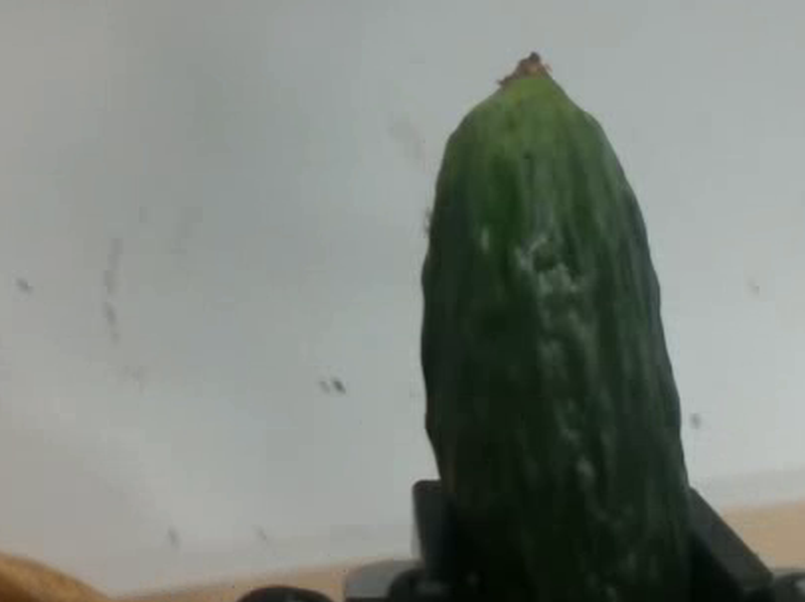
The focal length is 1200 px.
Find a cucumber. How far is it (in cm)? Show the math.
Position in the image: (553, 402)
Edge pixels: (426, 413), (675, 386)
Apparent size = sqrt((675 - 426)^2 + (413 - 386)^2) = 250 px
True size: about 3.1 cm
Depth = focal length * true size / apparent size = 1200 * 3.1 / 250 = 14.9 cm
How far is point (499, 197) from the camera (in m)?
0.144
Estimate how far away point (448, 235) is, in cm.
15.1
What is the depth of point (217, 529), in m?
0.399
